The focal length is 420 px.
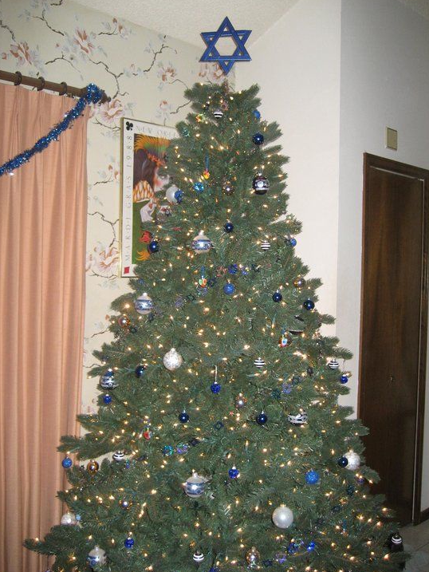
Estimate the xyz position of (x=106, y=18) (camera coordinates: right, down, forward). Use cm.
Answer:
(-58, -143, 225)

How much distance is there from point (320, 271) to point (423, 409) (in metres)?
1.26

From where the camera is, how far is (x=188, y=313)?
1518 millimetres

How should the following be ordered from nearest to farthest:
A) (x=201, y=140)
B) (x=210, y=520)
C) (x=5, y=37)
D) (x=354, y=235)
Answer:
(x=210, y=520) → (x=201, y=140) → (x=5, y=37) → (x=354, y=235)

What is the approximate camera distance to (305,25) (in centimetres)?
237

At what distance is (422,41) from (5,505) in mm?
3480

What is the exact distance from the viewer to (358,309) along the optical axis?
234cm

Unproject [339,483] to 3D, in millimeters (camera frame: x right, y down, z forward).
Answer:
(505, 797, 1686)

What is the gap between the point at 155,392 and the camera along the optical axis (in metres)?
1.58

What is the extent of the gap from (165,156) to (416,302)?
189 centimetres

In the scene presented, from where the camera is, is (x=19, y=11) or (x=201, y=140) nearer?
(x=201, y=140)

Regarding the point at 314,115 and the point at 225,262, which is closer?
the point at 225,262

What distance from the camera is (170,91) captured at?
2529mm

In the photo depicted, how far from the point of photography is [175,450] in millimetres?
1486

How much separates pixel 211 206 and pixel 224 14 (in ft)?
4.83

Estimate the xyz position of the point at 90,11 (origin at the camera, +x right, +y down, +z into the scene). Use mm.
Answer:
(-646, -1430, 2190)

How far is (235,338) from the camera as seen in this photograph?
143cm

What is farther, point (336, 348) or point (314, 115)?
point (314, 115)

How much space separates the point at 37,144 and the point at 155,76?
3.06ft

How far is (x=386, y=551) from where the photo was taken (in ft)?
5.69

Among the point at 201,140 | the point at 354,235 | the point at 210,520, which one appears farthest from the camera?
the point at 354,235

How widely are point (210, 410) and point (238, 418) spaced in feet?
0.33

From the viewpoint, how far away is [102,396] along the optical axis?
172 centimetres
